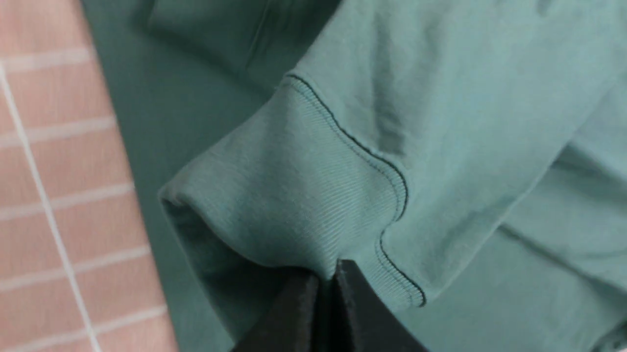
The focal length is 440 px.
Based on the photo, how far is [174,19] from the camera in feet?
0.785

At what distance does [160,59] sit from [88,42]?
36 mm

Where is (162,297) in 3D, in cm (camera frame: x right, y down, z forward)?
(-8.8, 6.7, 25.5)

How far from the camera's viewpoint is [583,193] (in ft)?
1.115

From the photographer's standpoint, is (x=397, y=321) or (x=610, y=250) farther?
(x=610, y=250)

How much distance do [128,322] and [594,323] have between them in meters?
0.352

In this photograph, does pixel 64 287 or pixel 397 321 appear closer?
pixel 397 321

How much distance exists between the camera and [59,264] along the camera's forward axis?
0.766 feet

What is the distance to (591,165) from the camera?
0.328m

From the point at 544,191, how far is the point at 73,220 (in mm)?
313

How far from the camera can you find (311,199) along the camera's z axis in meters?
0.110

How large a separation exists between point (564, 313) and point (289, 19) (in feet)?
0.994

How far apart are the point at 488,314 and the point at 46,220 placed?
292 mm

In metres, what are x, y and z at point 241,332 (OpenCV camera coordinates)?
(-0.021, 0.042, 0.123)

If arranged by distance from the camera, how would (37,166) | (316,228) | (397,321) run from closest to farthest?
(397,321), (316,228), (37,166)

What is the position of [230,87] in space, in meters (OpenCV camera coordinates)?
(-0.049, -0.055, 0.257)

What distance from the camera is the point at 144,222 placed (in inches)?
9.72

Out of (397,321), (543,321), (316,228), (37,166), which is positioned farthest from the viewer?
(543,321)

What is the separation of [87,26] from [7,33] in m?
0.037

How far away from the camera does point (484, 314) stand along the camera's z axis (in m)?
0.324

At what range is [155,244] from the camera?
9.84 inches

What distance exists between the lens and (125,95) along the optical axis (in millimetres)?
238

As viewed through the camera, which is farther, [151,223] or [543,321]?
[543,321]
